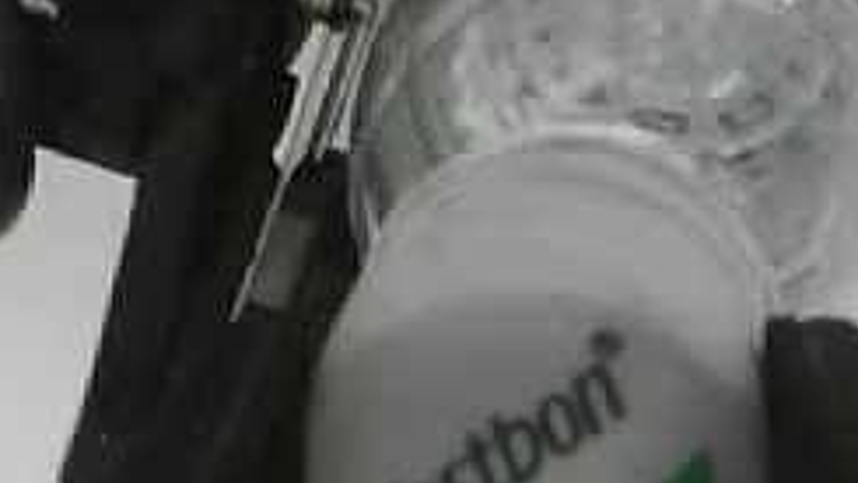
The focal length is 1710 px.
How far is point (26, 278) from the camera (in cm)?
31.4
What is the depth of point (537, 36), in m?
0.167
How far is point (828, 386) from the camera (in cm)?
10.4
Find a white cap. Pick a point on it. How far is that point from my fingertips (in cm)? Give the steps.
Where the fingertips would meet: at (542, 449), depth ≈ 12.1 cm
White cap: at (537, 442), depth ≈ 10.7 cm
Forward = object depth − fingertip depth = 10.7 − 12.1 = -1.4 cm
Right of the fingertips ≈ 0.0 cm
Down from the fingertips ≈ -0.3 cm
Distance = √(forward² + right² + down²) = √((-1.4)² + 0.0² + (-0.3)²) = 1.4 cm
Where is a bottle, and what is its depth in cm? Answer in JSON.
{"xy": [506, 383], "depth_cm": 10.7}
